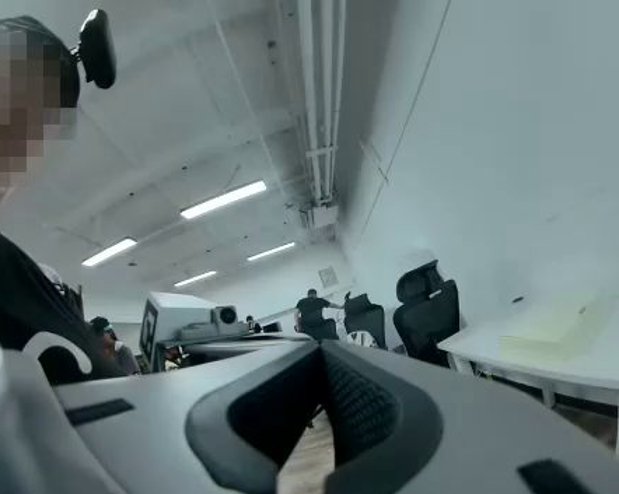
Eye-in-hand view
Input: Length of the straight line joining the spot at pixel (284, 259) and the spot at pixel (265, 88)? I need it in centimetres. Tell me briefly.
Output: I'd say 446 cm.
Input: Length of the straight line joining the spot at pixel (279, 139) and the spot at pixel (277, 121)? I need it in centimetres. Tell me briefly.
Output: I'd say 40 cm.
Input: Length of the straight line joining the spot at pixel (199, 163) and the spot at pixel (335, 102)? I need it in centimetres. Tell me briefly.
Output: I'd say 243 cm.
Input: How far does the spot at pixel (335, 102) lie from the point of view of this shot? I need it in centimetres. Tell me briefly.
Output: Maybe 180 cm.
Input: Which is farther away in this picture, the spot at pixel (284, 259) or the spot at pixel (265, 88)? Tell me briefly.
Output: Probably the spot at pixel (284, 259).
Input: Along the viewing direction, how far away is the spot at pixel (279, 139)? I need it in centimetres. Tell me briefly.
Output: Roughly 327 cm from the viewpoint.
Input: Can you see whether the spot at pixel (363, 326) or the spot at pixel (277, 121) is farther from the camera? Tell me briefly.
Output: It's the spot at pixel (277, 121).
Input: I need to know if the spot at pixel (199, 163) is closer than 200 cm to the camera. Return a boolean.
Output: false
